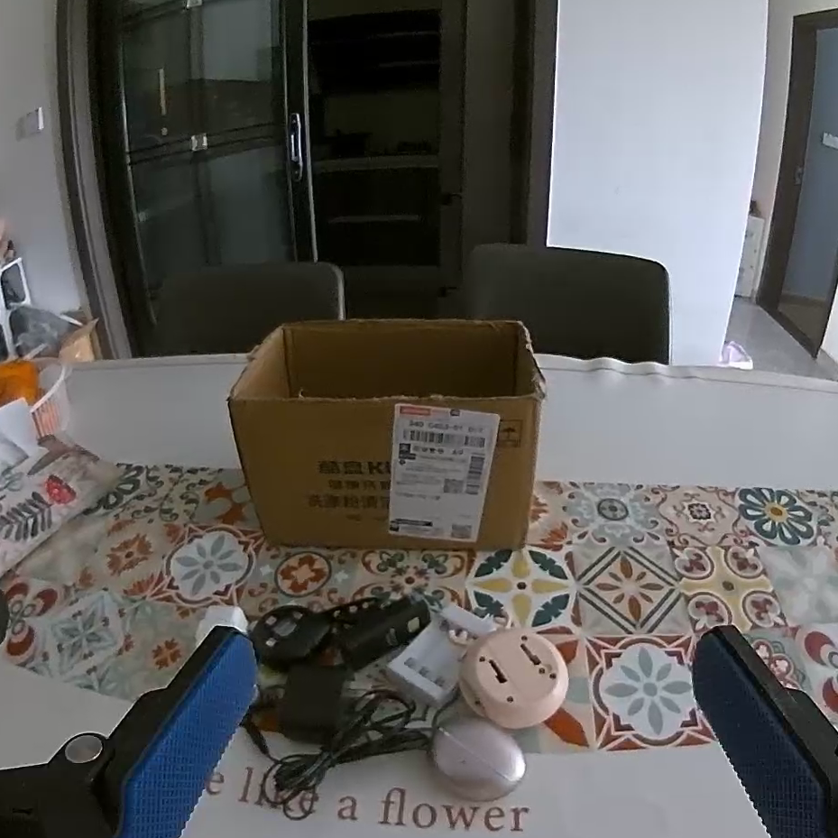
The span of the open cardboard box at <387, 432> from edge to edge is 23.8 cm.
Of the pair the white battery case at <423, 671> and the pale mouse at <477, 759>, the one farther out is the white battery case.
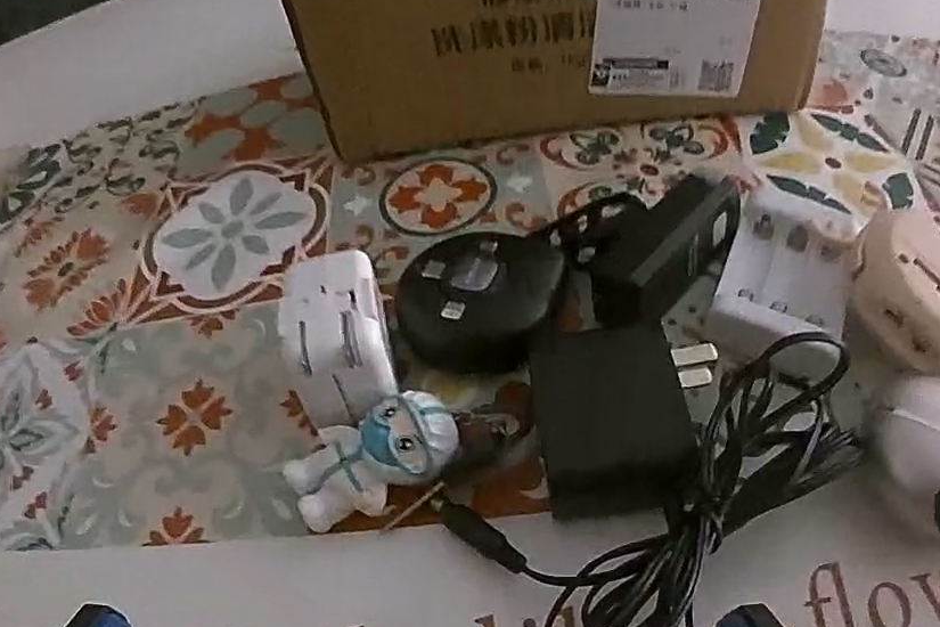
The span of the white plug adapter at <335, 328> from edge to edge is 3.1 cm.
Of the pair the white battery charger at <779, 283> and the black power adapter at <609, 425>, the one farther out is the white battery charger.
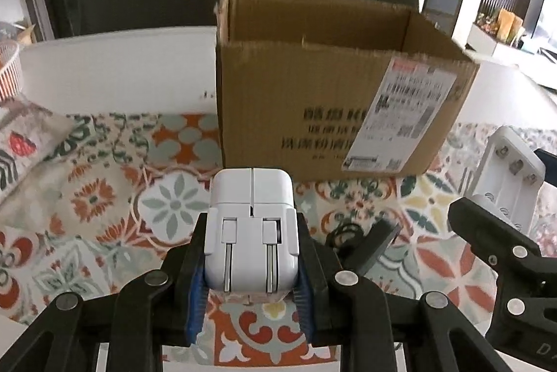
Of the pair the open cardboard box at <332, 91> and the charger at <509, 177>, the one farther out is the open cardboard box.
